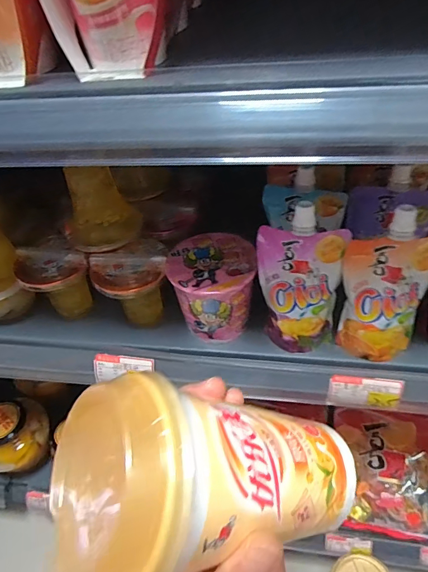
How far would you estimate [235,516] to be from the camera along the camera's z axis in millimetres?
159

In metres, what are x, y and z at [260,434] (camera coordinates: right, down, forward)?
(0.020, 0.065, 0.184)

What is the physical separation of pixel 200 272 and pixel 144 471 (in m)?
0.30

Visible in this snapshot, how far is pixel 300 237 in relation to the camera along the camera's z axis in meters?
0.37

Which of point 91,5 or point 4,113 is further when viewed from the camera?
point 4,113

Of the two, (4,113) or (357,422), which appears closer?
(4,113)

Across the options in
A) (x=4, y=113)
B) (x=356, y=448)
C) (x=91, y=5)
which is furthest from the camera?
(x=356, y=448)

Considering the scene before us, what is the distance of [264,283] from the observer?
1.389 ft

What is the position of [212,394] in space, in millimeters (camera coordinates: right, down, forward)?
(-1, 55, 210)

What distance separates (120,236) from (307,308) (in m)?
0.23

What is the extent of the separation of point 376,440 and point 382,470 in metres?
0.05

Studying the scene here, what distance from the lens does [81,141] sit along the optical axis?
0.28 m

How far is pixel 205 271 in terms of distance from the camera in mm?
427

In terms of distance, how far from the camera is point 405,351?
1.464ft

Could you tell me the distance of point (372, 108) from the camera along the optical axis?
0.837ft

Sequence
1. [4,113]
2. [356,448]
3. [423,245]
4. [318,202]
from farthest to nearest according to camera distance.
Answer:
1. [356,448]
2. [318,202]
3. [423,245]
4. [4,113]

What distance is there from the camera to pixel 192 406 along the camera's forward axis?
0.552 feet

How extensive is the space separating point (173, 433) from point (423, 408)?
1.269ft

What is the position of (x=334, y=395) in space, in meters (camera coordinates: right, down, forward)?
(0.129, 0.117, 0.445)

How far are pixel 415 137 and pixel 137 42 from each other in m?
0.19

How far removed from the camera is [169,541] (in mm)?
136

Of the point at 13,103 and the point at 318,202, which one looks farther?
the point at 318,202
